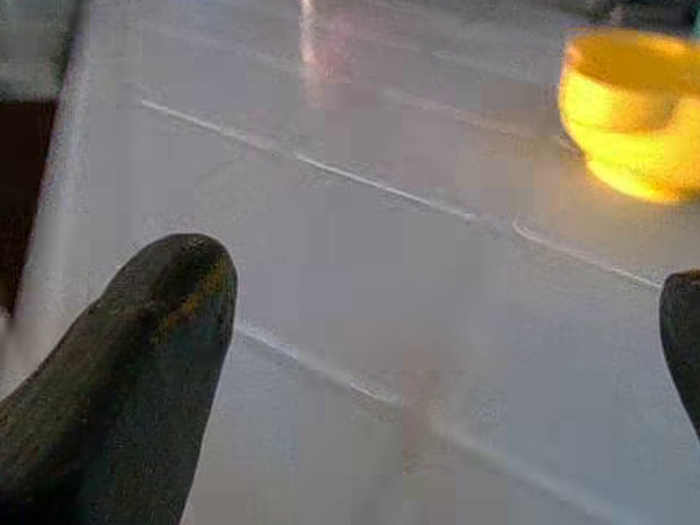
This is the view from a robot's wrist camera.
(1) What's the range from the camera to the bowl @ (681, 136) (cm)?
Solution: 24.9 cm
